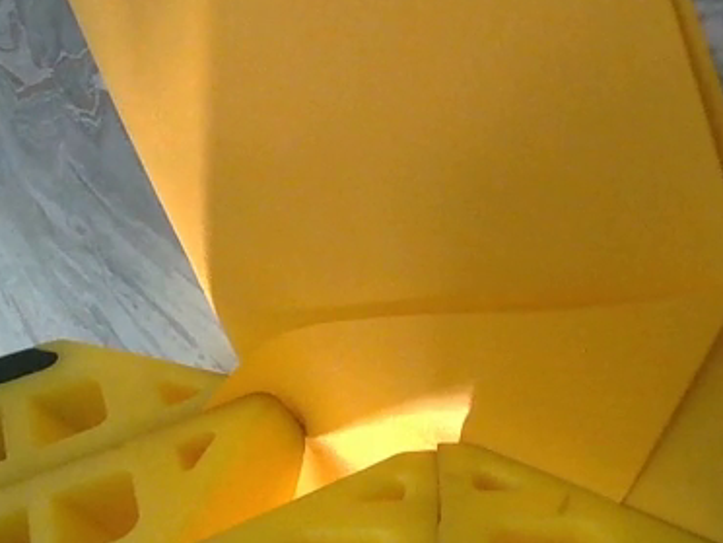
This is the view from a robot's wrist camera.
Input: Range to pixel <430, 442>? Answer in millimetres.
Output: Around 96 mm.
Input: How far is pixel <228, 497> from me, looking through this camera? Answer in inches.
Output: Around 4.0 in.
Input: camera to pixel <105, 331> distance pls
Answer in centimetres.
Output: Around 20.1 cm.
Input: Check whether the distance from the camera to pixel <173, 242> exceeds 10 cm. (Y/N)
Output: Y.
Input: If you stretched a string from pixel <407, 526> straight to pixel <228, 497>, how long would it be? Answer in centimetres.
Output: Around 3.6 cm.
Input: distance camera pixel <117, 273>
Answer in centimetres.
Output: Around 17.6 cm.
